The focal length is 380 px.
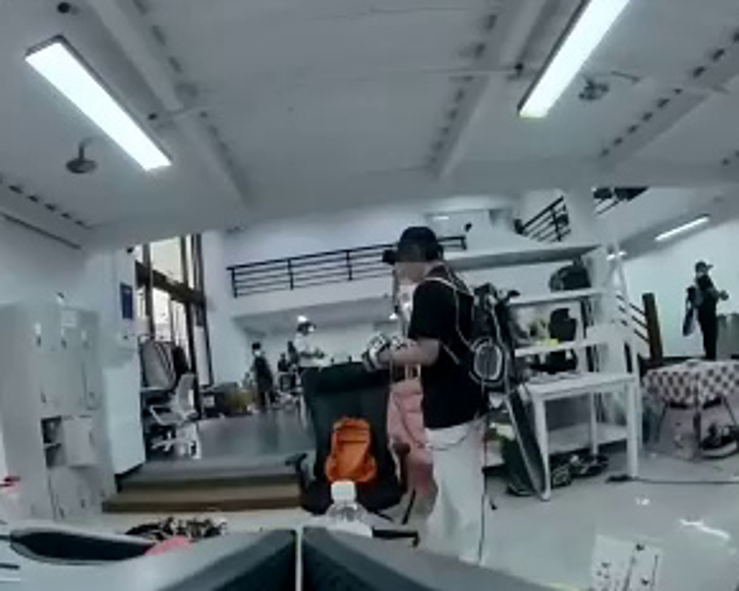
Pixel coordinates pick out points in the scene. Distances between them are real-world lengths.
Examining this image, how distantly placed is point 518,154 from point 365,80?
2021mm

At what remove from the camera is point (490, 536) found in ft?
6.435

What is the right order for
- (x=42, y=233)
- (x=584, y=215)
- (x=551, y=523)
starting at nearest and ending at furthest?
(x=551, y=523) → (x=42, y=233) → (x=584, y=215)

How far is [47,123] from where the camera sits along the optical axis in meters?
1.989

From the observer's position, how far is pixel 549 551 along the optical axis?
170.7 centimetres

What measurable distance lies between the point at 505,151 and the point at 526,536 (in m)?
3.313

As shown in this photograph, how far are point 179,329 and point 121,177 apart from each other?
6.801 ft

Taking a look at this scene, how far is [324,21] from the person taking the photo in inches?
75.66

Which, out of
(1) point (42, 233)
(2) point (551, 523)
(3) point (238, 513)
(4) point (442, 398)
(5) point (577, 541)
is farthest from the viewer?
(1) point (42, 233)

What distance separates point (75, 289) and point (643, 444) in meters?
5.811

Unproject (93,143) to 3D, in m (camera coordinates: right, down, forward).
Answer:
(-1.987, -1.197, 2.366)

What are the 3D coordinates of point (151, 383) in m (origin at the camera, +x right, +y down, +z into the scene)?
(-2.547, 1.001, 3.990)

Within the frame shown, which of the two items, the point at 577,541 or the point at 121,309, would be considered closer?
the point at 577,541

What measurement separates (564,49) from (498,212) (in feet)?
14.948

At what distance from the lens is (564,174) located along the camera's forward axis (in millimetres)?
3981

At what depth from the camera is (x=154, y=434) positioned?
377.4cm

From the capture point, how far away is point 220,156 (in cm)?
281.3

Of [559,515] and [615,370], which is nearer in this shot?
[559,515]

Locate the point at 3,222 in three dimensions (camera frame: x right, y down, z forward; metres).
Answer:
(-3.107, -0.748, 2.469)

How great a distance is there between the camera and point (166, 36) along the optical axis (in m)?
1.723

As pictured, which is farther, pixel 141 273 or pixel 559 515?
pixel 141 273

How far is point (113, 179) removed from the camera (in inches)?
114.49

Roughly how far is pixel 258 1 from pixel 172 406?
3.892m
